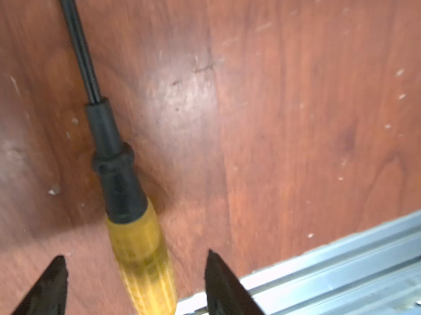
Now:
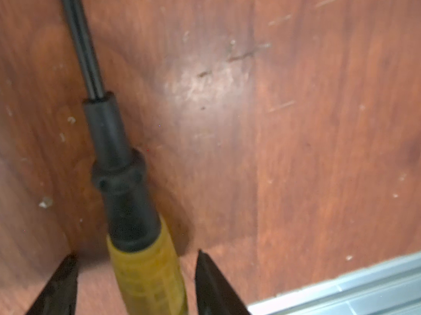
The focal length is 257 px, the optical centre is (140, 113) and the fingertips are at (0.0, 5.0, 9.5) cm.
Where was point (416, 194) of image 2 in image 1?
[358, 177]
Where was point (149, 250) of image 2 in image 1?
[138, 221]
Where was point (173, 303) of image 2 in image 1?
[159, 266]
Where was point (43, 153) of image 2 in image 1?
[52, 148]
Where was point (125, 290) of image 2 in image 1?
[119, 256]
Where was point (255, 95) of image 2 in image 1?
[217, 98]
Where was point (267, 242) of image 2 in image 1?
[238, 222]
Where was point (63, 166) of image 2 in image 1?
[68, 159]
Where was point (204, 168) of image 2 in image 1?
[181, 158]
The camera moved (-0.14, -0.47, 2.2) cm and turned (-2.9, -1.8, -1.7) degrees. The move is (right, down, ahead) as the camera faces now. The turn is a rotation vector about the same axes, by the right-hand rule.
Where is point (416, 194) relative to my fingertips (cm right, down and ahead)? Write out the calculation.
Same point in image 1: (358, 177)
Lens distortion: small
Without the rotation = (358, 177) rotated by (2.9, 1.8, 1.7) degrees = (368, 172)
Shift in x = 368 - 416 = -48 px
Pixels from centre = 368 - 140 = 228 px
Depth = (focal length · move right - pixels from centre · move ahead) / shift = (257 · (-0.14) - 228 · 2.2) / (-48) = (-35.98 - 501.6) / (-48) = -537.58 / (-48) = 11.2 cm
Right of the camera ≈ 12.1 cm
Down from the camera ≈ 3.3 cm
Offset = (right, down, depth) - fingertips = (12.1, 3.3, 11.2) - (0.0, 5.0, 9.5) = (12.1, -1.7, 1.7) cm
Is that point where the fingertips would close? no
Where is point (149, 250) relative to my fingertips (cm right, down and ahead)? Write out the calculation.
Same point in image 1: (138, 221)
Lens distortion: small
Without the rotation = (138, 221) rotated by (2.9, 1.8, 1.7) degrees = (143, 206)
Shift in y = 206 - 250 = -44 px
Pixels from centre = 206 - 113 = 93 px
Depth = (focal length · move down - pixels from centre · move ahead) / shift = (257 · (-0.47) - 93 · 2.2) / (-44) = (-120.79 - 204.6) / (-44) = -325.39 / (-44) = 7.4 cm
Right of the camera ≈ 0.3 cm
Down from the camera ≈ 3.7 cm
Offset = (right, down, depth) - fingertips = (0.3, 3.7, 7.4) - (0.0, 5.0, 9.5) = (0.3, -1.3, -2.1) cm
Is that point where the fingertips would close? no
